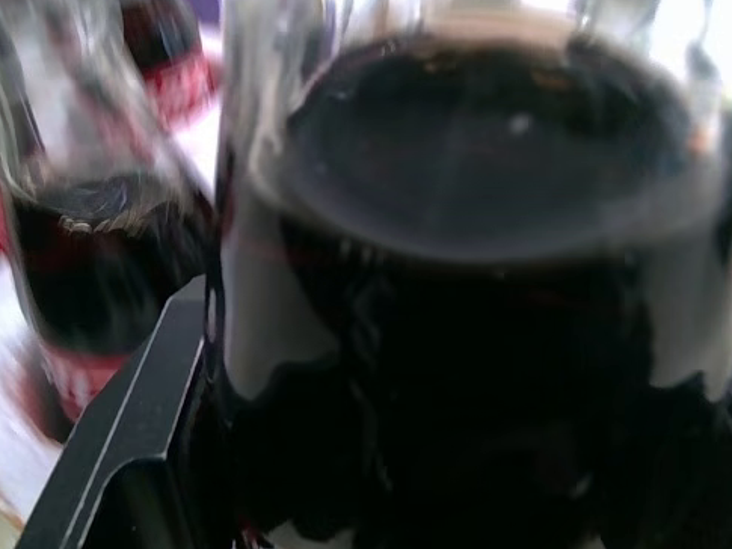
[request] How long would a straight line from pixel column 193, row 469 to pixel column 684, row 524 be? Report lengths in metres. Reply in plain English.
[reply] Straight-line distance, pixel column 193, row 469 to pixel column 684, row 524: 0.055 metres.
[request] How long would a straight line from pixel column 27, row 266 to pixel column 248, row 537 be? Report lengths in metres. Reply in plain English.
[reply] Straight-line distance, pixel column 27, row 266 to pixel column 248, row 537: 0.077 metres.
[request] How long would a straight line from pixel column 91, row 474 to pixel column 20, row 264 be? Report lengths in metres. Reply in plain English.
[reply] Straight-line distance, pixel column 91, row 474 to pixel column 20, row 264: 0.078 metres.
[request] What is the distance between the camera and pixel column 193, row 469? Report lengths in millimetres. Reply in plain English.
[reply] In camera coordinates, pixel column 193, row 469 has a depth of 61 millimetres.
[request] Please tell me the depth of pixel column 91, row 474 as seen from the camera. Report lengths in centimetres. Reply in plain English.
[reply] Pixel column 91, row 474 sits 5.5 centimetres from the camera.
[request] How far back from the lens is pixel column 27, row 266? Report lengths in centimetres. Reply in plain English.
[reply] Pixel column 27, row 266 is at a depth of 11.4 centimetres.
